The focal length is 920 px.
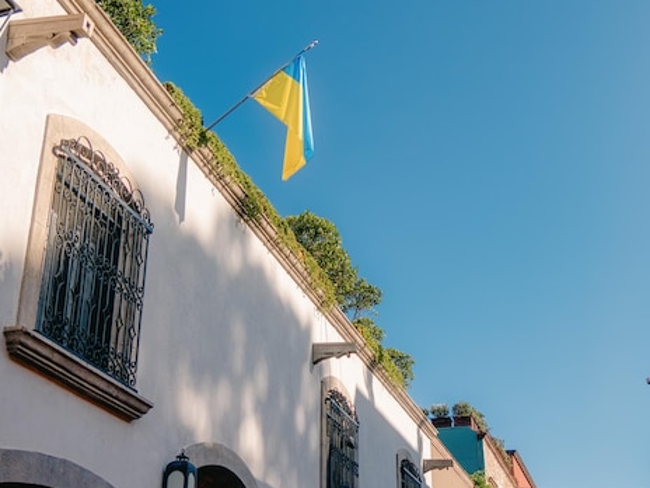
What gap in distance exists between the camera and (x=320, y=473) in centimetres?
1208

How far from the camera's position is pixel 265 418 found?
10.4 metres

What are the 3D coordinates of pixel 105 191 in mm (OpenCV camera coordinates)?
(-1793, -430, 7593)

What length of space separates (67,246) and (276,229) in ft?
14.7

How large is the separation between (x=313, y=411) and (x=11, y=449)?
21.0 ft

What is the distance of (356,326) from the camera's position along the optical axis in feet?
49.3

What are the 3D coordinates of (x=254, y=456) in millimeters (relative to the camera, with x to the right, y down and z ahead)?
(-763, 2291, 10037)

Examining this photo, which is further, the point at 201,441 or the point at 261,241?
the point at 261,241

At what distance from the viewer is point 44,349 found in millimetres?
6308

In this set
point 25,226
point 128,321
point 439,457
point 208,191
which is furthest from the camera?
point 439,457

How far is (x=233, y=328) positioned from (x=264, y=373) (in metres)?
0.95

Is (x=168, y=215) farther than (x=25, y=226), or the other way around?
(x=168, y=215)

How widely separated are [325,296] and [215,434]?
13.9ft

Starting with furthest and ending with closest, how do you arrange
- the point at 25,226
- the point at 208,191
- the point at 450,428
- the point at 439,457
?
the point at 450,428, the point at 439,457, the point at 208,191, the point at 25,226

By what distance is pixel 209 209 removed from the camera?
9.63 m

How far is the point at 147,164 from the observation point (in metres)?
8.45

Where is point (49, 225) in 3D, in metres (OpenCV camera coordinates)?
(-2.01, -0.14, 6.79)

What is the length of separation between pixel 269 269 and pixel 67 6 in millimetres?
4639

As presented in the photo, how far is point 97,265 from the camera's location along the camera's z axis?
7.39 m

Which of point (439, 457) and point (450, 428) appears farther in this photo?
point (450, 428)

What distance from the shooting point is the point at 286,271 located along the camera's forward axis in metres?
11.8

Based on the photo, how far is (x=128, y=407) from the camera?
24.0ft

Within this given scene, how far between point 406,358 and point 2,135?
62.8 ft
